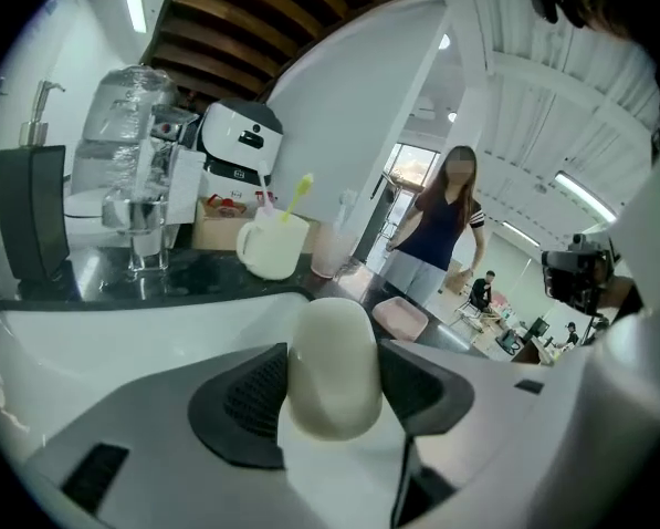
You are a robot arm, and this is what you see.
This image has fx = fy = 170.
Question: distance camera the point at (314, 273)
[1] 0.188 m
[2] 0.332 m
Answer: 2

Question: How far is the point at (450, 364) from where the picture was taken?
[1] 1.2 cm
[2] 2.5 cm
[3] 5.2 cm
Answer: 3

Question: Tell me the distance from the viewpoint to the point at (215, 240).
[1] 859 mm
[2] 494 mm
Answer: 2

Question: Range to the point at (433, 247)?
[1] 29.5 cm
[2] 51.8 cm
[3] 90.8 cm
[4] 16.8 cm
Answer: 3

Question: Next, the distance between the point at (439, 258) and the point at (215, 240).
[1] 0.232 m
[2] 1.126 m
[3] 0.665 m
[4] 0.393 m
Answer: 2

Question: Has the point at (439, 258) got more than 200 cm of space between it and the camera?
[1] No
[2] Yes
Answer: 1

